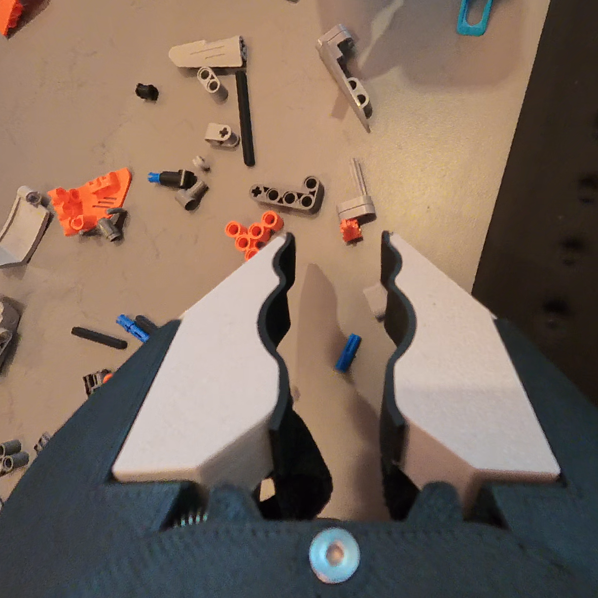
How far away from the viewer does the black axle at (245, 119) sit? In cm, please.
around 18.6 cm
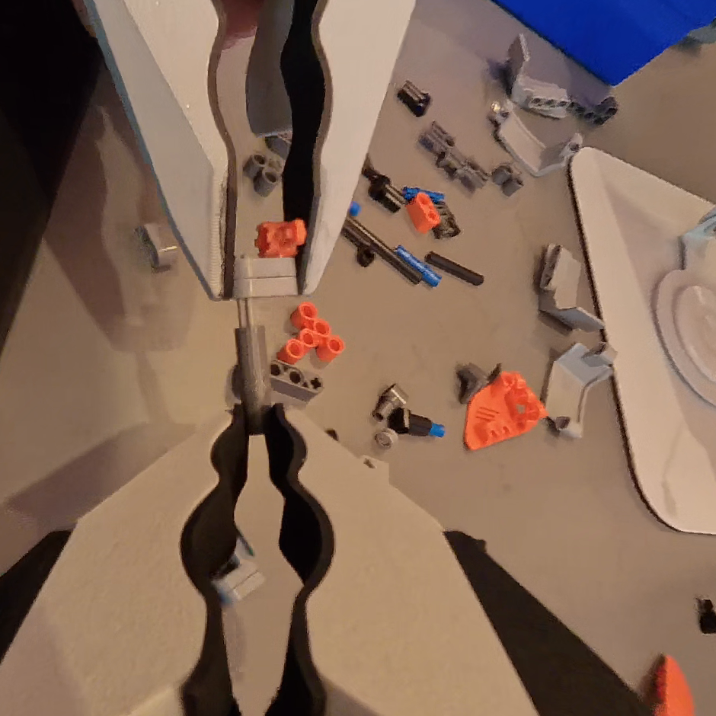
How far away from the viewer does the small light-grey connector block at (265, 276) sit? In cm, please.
around 13.8 cm
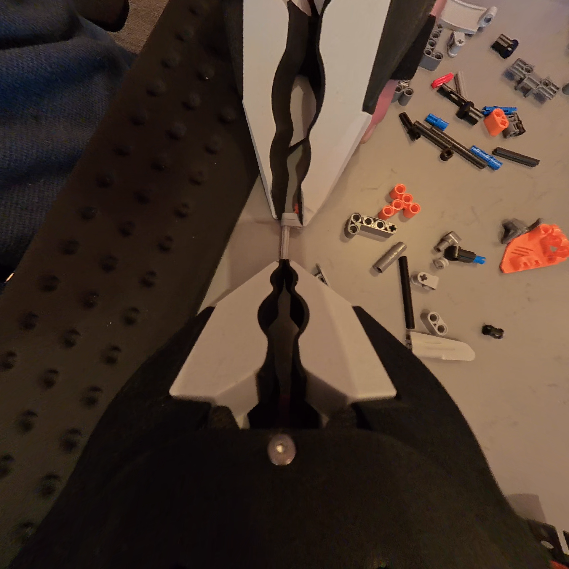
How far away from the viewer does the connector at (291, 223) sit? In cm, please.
around 15.3 cm
